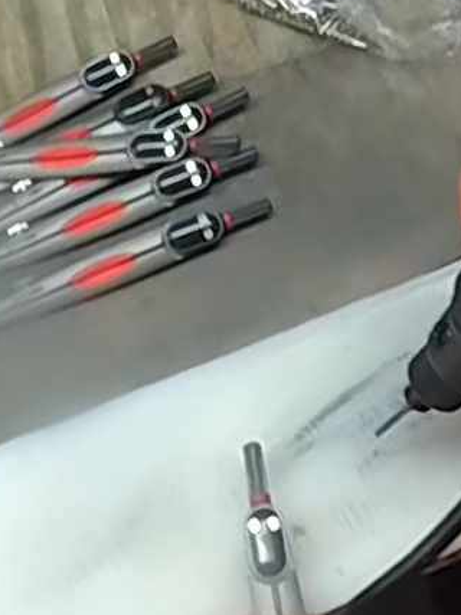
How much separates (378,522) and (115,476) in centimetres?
9.2

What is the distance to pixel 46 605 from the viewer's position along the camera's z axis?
0.301m

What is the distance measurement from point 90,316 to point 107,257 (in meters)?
0.024

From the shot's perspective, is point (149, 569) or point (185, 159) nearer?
point (149, 569)

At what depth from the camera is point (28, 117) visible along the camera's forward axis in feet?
1.199

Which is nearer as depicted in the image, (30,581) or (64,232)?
(30,581)

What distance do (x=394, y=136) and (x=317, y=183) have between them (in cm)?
3.8

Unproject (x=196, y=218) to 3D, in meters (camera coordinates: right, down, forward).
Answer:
(-0.013, -0.035, 0.345)

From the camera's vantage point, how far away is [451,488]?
298 millimetres

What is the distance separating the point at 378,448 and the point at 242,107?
0.155 metres

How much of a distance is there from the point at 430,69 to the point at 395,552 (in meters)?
0.201

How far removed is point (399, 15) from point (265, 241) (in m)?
0.123

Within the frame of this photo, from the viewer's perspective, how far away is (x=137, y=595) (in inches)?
11.86

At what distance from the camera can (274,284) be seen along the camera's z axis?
1.138ft

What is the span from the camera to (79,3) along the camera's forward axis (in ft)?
1.323

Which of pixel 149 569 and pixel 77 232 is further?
pixel 77 232

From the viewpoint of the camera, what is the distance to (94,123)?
35.9cm

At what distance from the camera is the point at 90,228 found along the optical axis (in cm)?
35.0

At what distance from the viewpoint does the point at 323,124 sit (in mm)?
372

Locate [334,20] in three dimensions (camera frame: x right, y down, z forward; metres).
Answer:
(0.045, -0.123, 0.378)

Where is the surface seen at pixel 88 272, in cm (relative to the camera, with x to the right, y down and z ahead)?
(-5.5, -1.3, 34.4)
